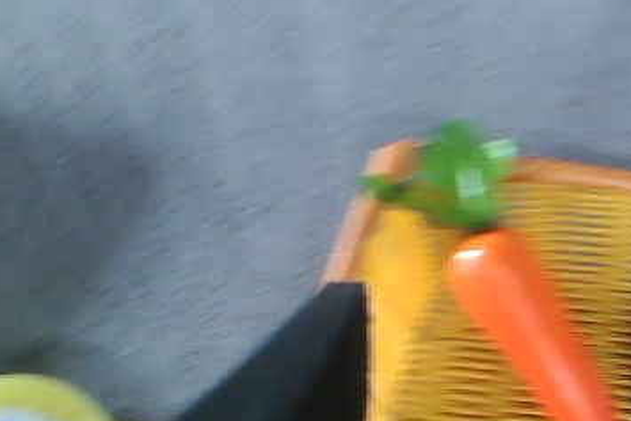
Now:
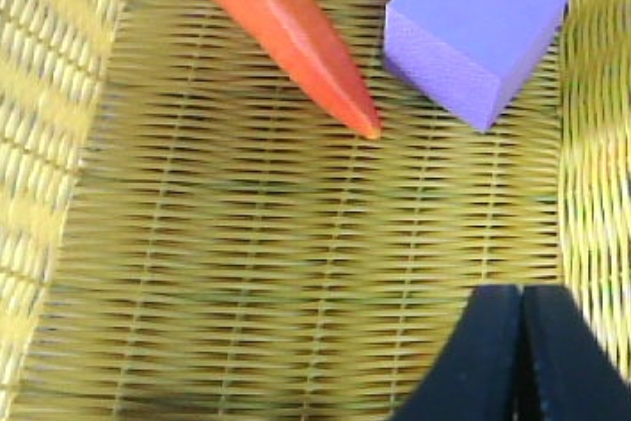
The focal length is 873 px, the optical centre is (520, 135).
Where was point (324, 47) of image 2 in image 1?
[590, 398]
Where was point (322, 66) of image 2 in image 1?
[587, 418]
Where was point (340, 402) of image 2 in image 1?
out of view
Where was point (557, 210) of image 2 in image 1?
out of view
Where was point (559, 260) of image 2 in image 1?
out of view
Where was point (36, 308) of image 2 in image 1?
out of view
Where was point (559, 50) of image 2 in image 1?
out of view
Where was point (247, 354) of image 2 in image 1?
out of view
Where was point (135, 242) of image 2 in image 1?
out of view
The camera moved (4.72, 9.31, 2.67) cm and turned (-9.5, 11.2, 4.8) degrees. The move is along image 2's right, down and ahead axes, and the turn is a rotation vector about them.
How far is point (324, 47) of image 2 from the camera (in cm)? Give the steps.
Match in image 1: (590, 398)
Lens distortion: small
Without the rotation = (590, 398) rotated by (9.5, -11.2, -4.8) degrees = (434, 247)
Disparity in y = 247 - 47 = 200 px
Pixels from centre = 247 - 135 = 112 px
Depth = (focal length * move down - pixels from centre * move ahead) / disparity = (873 * 9.31 - 112 * 2.67) / 200 = (8127.63 - 299.04) / 200 = 7828.59 / 200 = 39.1 cm
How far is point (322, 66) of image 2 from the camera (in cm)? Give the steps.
Match in image 1: (587, 418)
Lens distortion: small
Without the rotation = (587, 418) rotated by (9.5, -11.2, -4.8) degrees = (433, 266)
Disparity in y = 266 - 66 = 200 px
Pixels from centre = 266 - 135 = 131 px
Depth = (focal length * move down - pixels from centre * move ahead) / disparity = (873 * 9.31 - 131 * 2.67) / 200 = (8127.63 - 349.77) / 200 = 7777.86 / 200 = 38.9 cm
